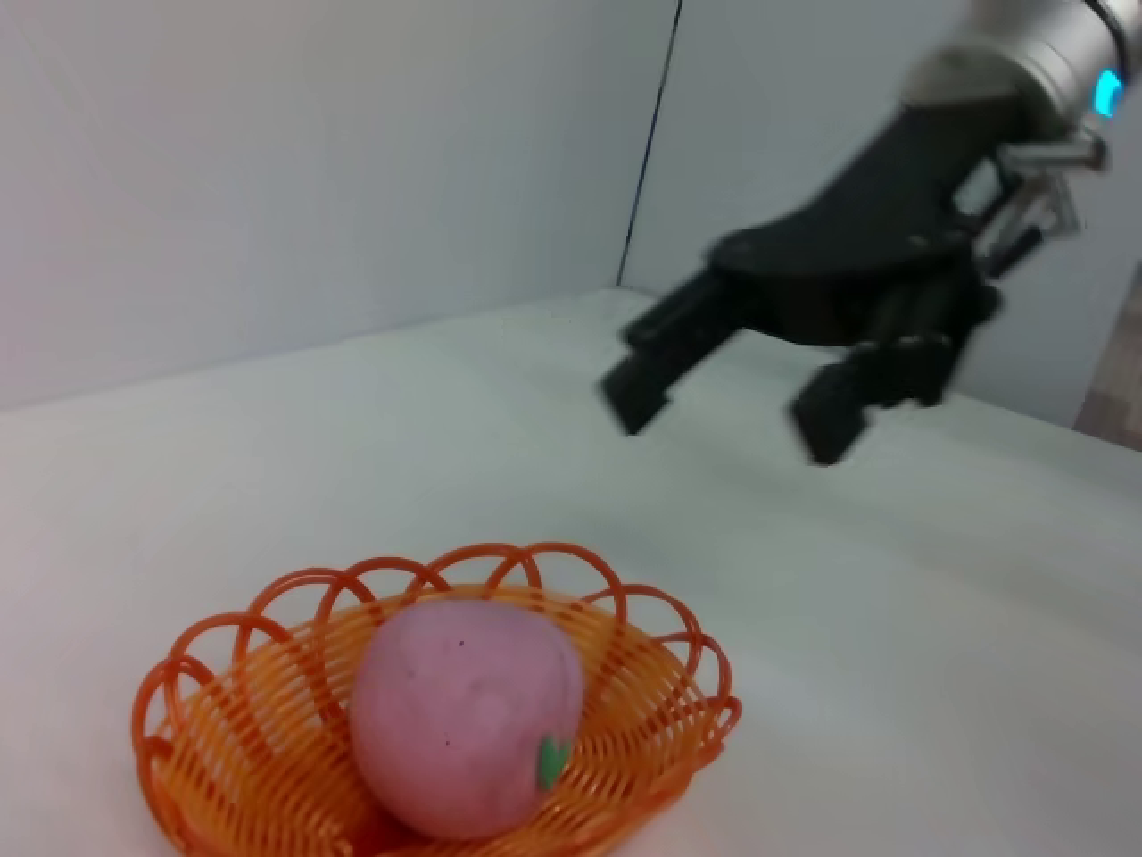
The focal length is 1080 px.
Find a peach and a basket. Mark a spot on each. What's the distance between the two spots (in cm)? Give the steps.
Peach: pixel (468, 716), depth ≈ 26.0 cm
Basket: pixel (268, 732), depth ≈ 27.5 cm
Offset across the image ≈ 5.2 cm
Depth offset = 27.5 - 26.0 = 1.5 cm
Straight-line distance = √(offset across the image² + depth offset²) = √(5.2² + 1.5²) = 5.4 cm
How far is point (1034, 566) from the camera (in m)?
0.524
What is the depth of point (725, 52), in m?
0.830
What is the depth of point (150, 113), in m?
0.484
